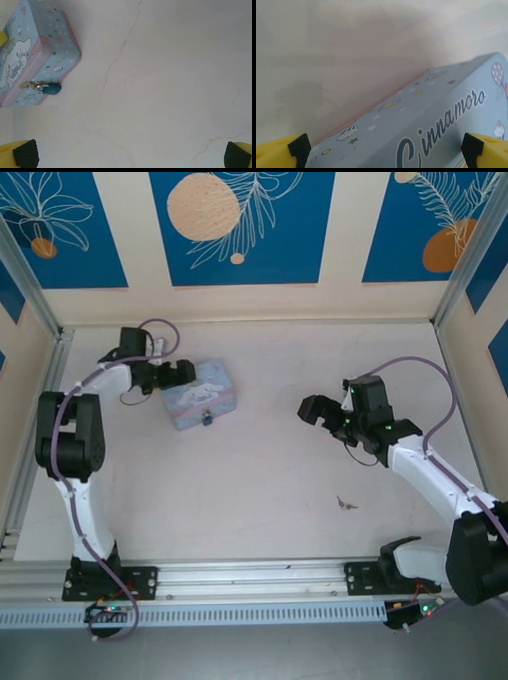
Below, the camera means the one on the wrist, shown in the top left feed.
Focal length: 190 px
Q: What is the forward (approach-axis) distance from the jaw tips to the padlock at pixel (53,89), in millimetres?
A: around 230 mm
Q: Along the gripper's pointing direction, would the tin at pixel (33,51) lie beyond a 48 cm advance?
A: no
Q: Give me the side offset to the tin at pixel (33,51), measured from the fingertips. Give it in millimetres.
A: 144 mm to the left
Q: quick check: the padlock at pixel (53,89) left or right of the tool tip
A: left
